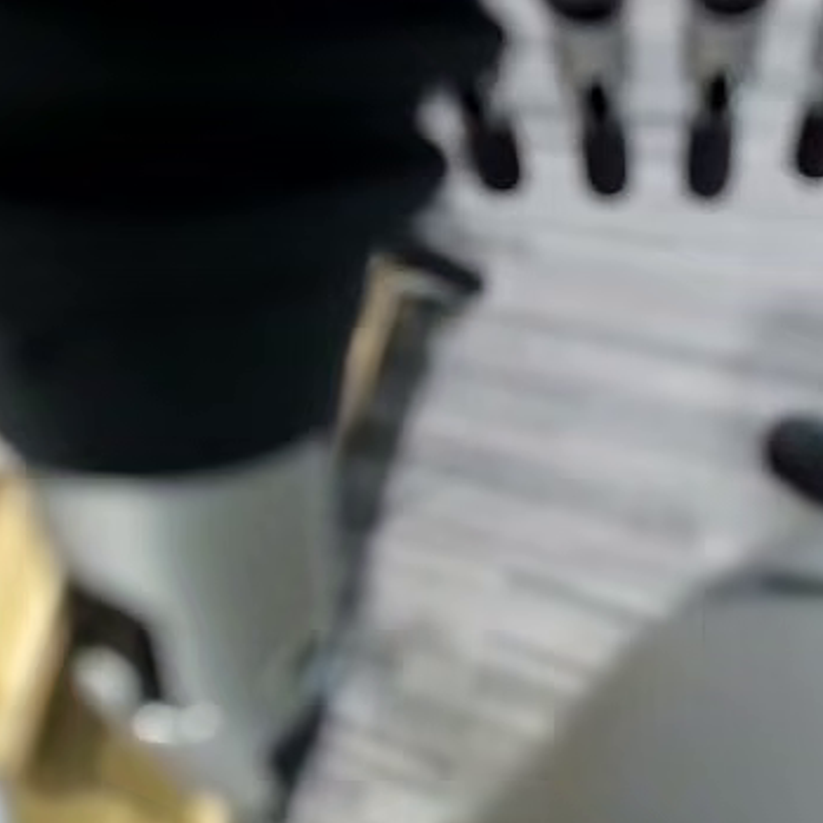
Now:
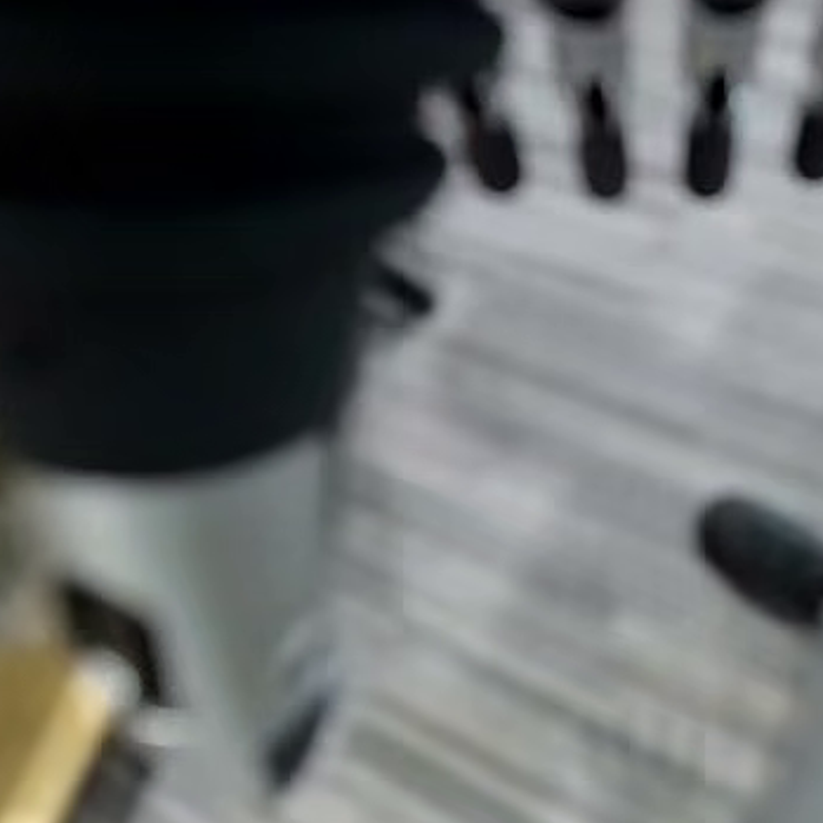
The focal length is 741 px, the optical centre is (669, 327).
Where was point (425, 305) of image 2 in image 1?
[475, 285]
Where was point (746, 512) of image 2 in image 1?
[808, 427]
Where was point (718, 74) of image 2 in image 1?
on the gripper
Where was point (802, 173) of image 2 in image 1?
on the gripper
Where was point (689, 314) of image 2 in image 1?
[726, 249]
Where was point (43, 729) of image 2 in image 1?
hidden
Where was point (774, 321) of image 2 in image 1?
[809, 243]
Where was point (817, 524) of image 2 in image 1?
out of view
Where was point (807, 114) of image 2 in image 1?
on the gripper
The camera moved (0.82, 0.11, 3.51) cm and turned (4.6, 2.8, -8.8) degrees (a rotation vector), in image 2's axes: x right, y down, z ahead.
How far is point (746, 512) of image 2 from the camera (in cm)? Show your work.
Match in image 1: (808, 427)
Lens distortion: small
Corrected for the turn = (808, 427) rotated by (-4.6, -2.8, 8.8) degrees = (751, 505)
Shift in y = 505 − 512 = -7 px, too small to triangulate
Depth ≈ 60.3 cm
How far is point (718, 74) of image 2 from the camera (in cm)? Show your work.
Match in image 1: it moves with the camera, so can't triangulate
Depth ≈ 14.3 cm
